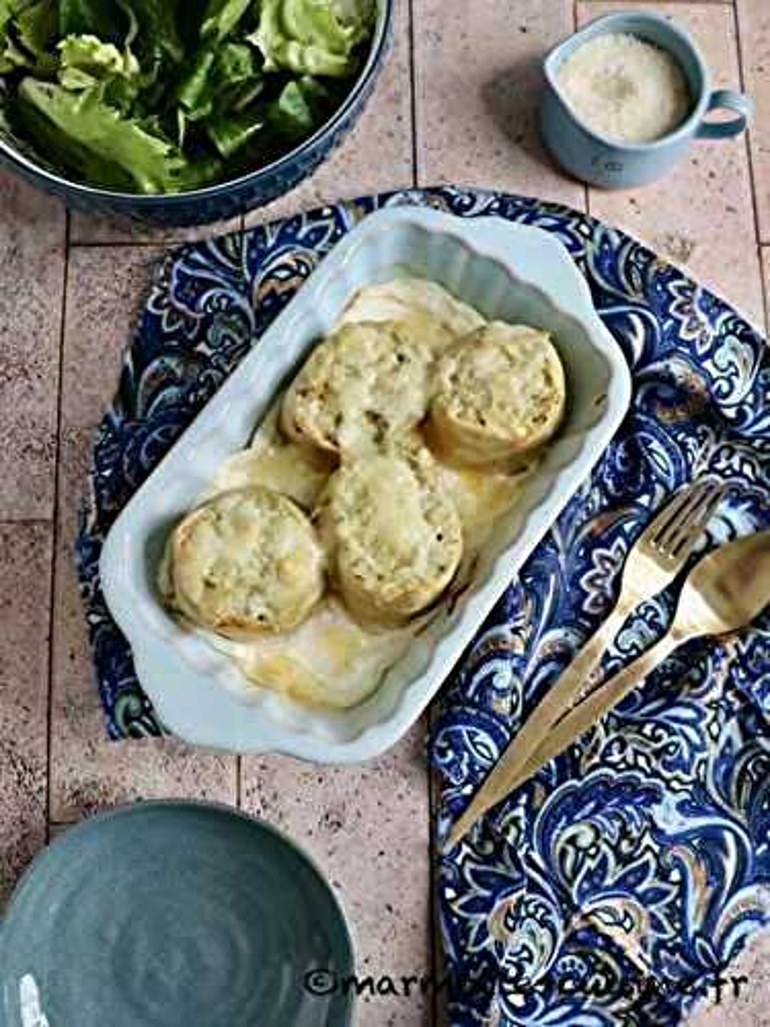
Question: Check whether the blue cup near (635, 155) measures more than 170 mm from side to side. Yes or no?
Answer: No

Question: In the real world, how long is the white ceramic baking dish near (241, 405)? Reply in plain English.
Answer: Tip to tip, the white ceramic baking dish near (241, 405) measures about 265 mm.

Question: Measure the width of the grated cheese in cup near (625, 87) from the image. Reply in plain English.
Answer: To grasp the grated cheese in cup near (625, 87), the gripper must open about 63 mm.

Question: Let's figure out how wide the white ceramic baking dish near (241, 405) is. Reply in plain English.
Answer: The real-world width of the white ceramic baking dish near (241, 405) is close to 146 mm.

